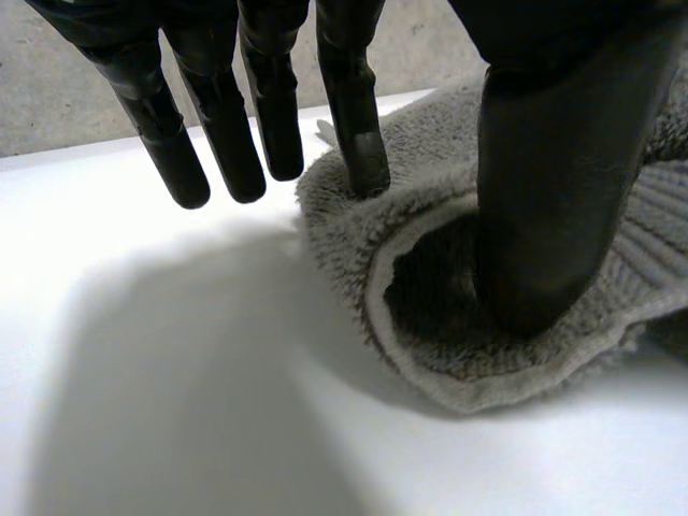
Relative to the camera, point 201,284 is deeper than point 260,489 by 4 inches.
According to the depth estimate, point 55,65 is 20 inches from the camera.
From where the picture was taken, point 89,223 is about 13 inches away.
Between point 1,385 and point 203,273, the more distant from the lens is point 203,273.
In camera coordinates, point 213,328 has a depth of 10 inches.
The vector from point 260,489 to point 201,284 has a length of 6 inches.
